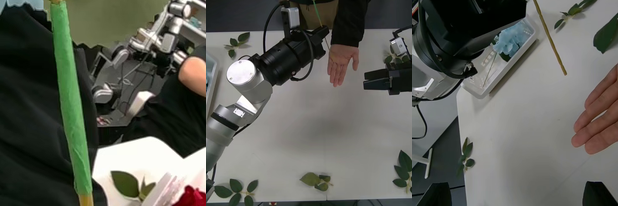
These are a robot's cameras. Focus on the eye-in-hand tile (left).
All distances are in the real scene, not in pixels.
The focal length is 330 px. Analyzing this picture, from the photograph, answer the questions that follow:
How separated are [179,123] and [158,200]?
2.699 ft

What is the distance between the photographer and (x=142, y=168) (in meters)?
0.82

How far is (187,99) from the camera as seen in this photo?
1.39m

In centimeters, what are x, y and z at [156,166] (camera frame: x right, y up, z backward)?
(14.0, -16.3, -87.3)

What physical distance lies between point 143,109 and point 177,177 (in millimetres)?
882

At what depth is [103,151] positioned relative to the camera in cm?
78.7

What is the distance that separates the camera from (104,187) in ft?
2.18

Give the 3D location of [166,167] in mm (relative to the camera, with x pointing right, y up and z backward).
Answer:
(169, -170, -899)

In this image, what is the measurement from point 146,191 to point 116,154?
0.448ft

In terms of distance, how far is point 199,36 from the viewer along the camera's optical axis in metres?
5.20

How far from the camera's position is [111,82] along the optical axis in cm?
266.0

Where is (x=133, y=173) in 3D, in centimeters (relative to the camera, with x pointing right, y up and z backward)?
(7.0, -16.1, -77.4)

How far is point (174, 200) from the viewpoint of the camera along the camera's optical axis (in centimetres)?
72.2

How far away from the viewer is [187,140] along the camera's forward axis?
1.40 metres

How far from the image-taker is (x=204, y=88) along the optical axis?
1.26 metres
